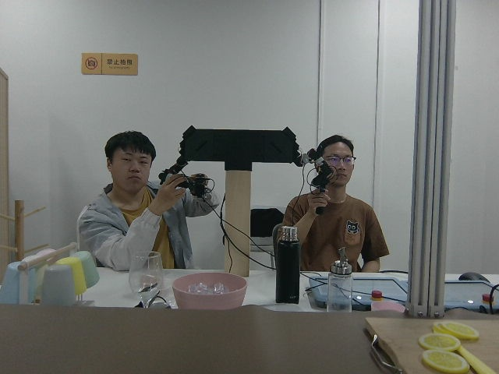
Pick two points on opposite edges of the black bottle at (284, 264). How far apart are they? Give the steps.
Real span ~ 6.8 cm
Edge pixels: (276, 264), (299, 264)
Span in the image = 299 - 276 = 23 px
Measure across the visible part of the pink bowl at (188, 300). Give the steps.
Real span ~ 17.6 cm
Edge pixels: (173, 291), (245, 291)
Span in the image = 245 - 173 = 72 px
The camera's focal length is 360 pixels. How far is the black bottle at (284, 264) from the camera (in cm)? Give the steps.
Depth = focal length * real span / span in the image = 360 * 6.8 / 23 = 106.4 cm
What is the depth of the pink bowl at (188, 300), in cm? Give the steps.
Depth = focal length * real span / span in the image = 360 * 17.6 / 72 = 88.0 cm
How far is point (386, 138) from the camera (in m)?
2.628
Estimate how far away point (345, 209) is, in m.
1.706
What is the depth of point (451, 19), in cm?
68.7
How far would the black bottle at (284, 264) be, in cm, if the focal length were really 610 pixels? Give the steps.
Depth = focal length * real span / span in the image = 610 * 6.8 / 23 = 180.3 cm
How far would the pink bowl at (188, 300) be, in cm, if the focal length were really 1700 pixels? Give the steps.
Depth = focal length * real span / span in the image = 1700 * 17.6 / 72 = 415.6 cm
